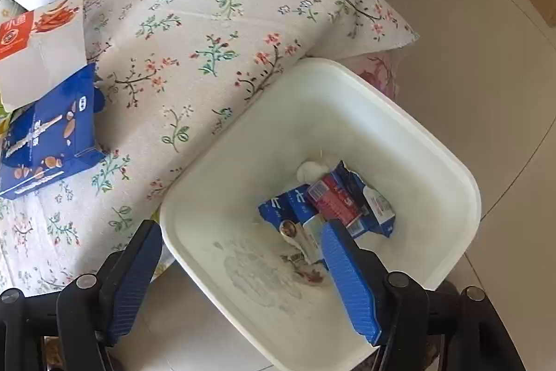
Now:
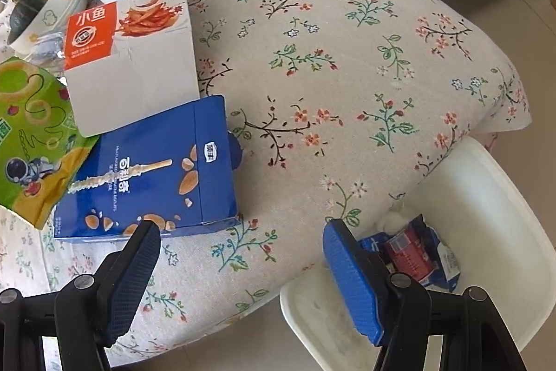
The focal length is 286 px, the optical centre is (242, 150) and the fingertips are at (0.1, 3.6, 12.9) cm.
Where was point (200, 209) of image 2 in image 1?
[75, 145]
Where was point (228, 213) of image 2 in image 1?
[90, 143]
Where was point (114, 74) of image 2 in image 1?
[29, 61]
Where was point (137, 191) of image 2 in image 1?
[42, 142]
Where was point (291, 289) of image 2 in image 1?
[168, 219]
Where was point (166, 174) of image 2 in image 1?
[58, 125]
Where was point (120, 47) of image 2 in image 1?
[33, 41]
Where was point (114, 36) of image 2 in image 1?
[30, 33]
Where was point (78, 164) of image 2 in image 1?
[8, 133]
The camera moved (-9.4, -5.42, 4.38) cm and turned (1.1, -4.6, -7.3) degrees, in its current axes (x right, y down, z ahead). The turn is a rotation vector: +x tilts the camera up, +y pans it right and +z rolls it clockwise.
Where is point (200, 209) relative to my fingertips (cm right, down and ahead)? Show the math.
Match in image 1: (75, 145)
Lens distortion: too large to triangulate
Depth by eye: about 17.6 cm
Right of the camera = (x - centre x) * depth / focal length = (200 - 242) * 17.6 / 286 = -2.6 cm
Down from the camera = (y - centre y) * depth / focal length = (209 - 150) * 17.6 / 286 = 3.6 cm
From the fingertips = (right, down, depth) - fingertips = (-2.6, 3.6, 17.6) - (0.1, 3.6, 12.9) = (-2.7, 0.0, 4.7) cm
If I closed now, would that point be between the fingertips? no
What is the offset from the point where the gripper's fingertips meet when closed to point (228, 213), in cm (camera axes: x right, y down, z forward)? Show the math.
Match in image 1: (90, 143)
Lens distortion: too large to triangulate
Depth by eye: about 17.0 cm
Right of the camera = (x - centre x) * depth / focal length = (228 - 242) * 17.0 / 286 = -0.8 cm
Down from the camera = (y - centre y) * depth / focal length = (213 - 150) * 17.0 / 286 = 3.7 cm
From the fingertips = (right, down, depth) - fingertips = (-0.8, 3.7, 17.0) - (0.1, 3.6, 12.9) = (-0.9, 0.1, 4.1) cm
If I closed now, would that point be between the fingertips? no
